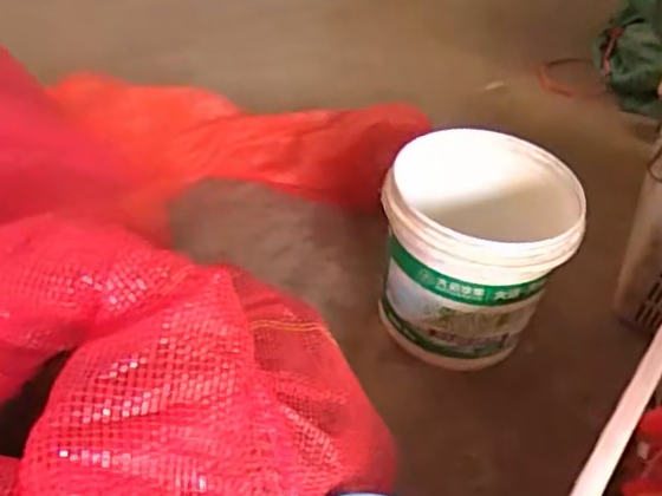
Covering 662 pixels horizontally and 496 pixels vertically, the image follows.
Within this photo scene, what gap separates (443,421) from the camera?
0.927 m

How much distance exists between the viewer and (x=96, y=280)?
1.371 feet

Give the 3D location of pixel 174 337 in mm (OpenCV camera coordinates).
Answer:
(-91, 52, 397)

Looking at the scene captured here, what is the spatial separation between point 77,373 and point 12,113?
0.495 metres

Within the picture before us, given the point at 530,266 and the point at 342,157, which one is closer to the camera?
the point at 530,266

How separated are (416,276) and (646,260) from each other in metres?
0.365

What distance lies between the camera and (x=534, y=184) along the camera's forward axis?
3.196ft

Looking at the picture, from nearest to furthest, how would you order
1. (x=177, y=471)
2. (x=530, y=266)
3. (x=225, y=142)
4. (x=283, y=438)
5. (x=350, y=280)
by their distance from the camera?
(x=177, y=471) → (x=283, y=438) → (x=530, y=266) → (x=350, y=280) → (x=225, y=142)

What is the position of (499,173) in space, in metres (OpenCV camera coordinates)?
(0.242, -0.108, 0.980)

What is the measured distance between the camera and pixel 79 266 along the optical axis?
41.9 cm

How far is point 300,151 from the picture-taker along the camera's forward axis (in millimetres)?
1294

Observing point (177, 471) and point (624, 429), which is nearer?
point (177, 471)

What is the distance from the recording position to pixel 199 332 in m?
0.407

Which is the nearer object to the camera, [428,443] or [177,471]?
[177,471]

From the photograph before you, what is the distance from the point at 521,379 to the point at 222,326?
0.709 meters

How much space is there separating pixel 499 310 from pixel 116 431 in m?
0.650

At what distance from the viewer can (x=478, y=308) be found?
2.965 ft

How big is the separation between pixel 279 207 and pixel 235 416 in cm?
89.2

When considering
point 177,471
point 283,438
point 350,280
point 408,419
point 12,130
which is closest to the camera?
point 177,471

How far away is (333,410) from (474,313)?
40.4cm

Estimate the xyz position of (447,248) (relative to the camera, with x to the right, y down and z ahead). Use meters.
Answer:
(0.144, 0.001, 0.840)

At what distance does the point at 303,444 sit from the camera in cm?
47.7

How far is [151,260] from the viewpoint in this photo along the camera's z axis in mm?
445
